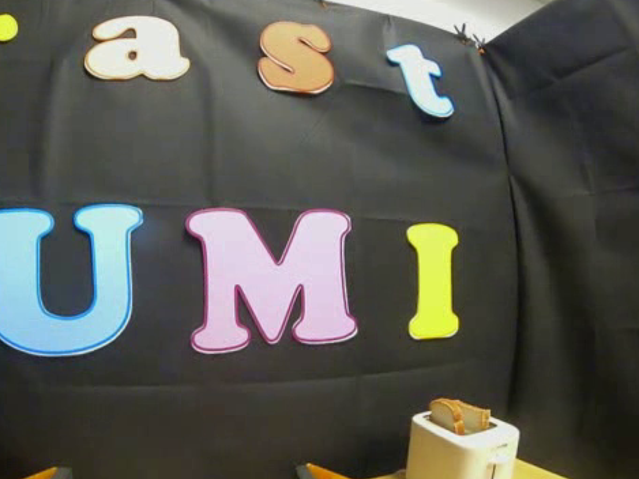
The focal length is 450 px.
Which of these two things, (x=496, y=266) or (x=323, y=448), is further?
(x=496, y=266)

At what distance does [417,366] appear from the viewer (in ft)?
3.20

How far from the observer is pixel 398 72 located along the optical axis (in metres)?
1.24

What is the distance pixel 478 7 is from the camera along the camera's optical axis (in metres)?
1.60

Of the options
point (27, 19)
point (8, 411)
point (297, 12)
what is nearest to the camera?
point (8, 411)

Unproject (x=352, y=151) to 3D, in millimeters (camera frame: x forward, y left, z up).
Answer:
(1059, -86, 240)

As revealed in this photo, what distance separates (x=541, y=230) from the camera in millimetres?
1246

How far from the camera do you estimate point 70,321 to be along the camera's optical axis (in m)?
0.68

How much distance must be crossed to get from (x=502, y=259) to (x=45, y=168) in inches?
45.91

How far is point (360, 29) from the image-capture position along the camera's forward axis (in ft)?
4.09

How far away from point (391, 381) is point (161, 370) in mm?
498

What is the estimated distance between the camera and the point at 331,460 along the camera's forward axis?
82.0 cm

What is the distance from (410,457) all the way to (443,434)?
12.5 cm

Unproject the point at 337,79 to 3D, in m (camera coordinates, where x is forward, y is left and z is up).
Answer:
(1.124, -0.070, 0.484)

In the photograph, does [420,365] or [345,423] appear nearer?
[345,423]

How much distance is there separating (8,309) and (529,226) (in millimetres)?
1366

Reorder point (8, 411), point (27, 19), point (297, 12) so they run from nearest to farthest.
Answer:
point (8, 411) → point (27, 19) → point (297, 12)

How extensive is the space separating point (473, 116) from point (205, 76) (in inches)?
33.22

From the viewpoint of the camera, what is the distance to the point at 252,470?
744 mm

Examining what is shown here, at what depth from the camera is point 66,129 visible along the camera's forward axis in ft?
2.54

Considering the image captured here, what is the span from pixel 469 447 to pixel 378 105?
942 millimetres

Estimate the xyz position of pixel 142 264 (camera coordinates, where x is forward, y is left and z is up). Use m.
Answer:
(0.761, 0.318, -0.049)
